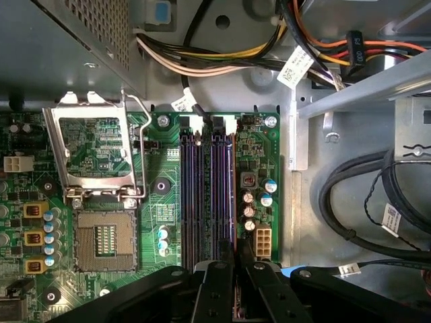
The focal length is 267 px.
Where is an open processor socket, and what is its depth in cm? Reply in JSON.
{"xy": [105, 242], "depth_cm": 17.7}
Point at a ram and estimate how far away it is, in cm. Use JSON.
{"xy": [230, 194], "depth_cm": 17.1}
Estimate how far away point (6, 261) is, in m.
0.175
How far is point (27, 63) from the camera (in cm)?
10.7
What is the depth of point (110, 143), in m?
0.175
